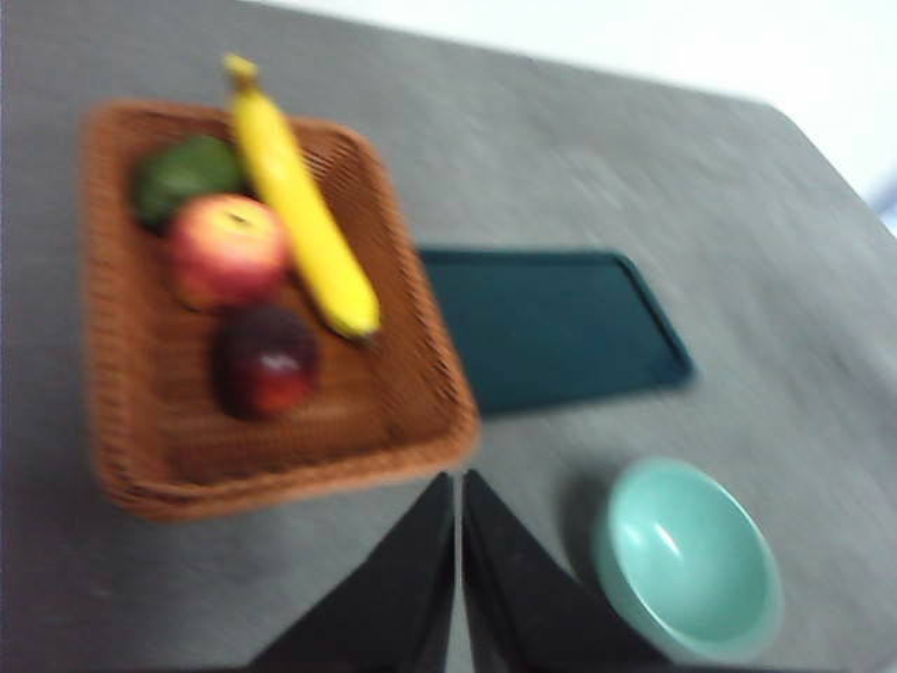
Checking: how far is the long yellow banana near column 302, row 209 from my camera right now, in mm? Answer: 429
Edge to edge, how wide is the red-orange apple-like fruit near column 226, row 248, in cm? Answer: 6.9
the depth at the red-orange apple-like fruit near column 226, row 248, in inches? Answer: 14.5
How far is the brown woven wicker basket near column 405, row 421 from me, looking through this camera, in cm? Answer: 40.2
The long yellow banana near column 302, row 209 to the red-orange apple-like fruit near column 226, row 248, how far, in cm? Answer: 7.6
